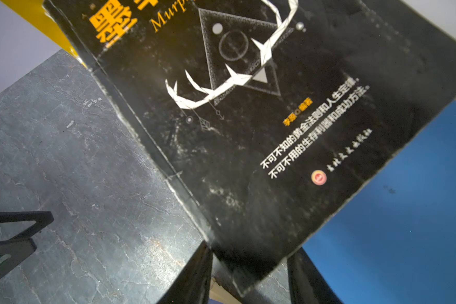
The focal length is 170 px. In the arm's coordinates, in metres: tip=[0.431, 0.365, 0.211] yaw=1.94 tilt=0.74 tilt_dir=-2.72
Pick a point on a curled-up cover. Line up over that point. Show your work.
Curled-up cover: at (271, 98)
Spot straight below the gripper: (246, 249)
Error right in the image: about 0.013 m
Error up in the image: about 0.071 m
Image right, in the arm's axes = (cos(yaw), sin(yaw)) = (cos(1.94), sin(1.94)) = (-0.361, 0.933)
Image up, in the arm's axes = (-sin(yaw), cos(yaw)) = (-0.933, -0.361)
Move = error right * image right + error up * image up = 0.013 * (-0.361, 0.933) + 0.071 * (-0.933, -0.361) = (-0.071, -0.014) m
New position = tip + move = (0.431, 0.365) + (-0.071, -0.014) = (0.360, 0.351) m
Distance to move = sqrt((-0.071)^2 + (-0.014)^2) = 0.072 m
Lined up before the move (within 0.02 m)? 0.072 >= 0.02, so no
